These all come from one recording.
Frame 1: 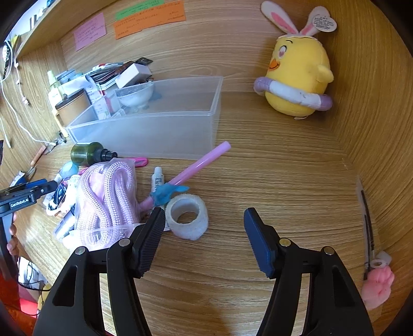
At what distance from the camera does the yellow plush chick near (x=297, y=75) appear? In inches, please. 7.5 inches
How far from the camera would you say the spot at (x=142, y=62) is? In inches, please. 12.8 inches
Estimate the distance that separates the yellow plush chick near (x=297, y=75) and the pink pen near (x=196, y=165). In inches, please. 8.7 inches
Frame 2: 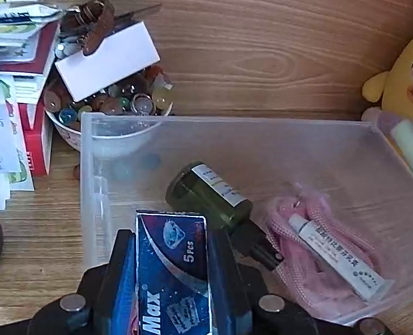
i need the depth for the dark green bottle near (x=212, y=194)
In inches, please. 8.8 inches
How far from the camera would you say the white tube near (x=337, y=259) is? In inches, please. 7.6 inches
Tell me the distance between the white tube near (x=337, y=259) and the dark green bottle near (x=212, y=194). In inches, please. 3.7 inches
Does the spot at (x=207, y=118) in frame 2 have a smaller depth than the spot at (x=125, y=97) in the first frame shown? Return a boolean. True
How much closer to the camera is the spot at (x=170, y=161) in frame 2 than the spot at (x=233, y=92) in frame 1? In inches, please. 4.7 inches
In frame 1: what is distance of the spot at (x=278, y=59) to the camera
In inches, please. 8.3 inches
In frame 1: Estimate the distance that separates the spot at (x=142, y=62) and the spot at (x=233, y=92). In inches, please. 10.1 inches
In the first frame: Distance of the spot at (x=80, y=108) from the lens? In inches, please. 10.6 inches
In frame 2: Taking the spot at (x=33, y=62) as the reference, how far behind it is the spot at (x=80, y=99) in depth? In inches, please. 2.2 inches
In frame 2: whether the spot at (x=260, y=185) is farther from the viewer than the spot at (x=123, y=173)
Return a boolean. True
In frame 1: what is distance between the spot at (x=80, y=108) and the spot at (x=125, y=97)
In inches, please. 4.6 inches
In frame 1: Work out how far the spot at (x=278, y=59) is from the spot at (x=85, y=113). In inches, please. 14.7 inches
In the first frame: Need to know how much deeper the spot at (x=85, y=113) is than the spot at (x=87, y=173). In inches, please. 3.3 inches
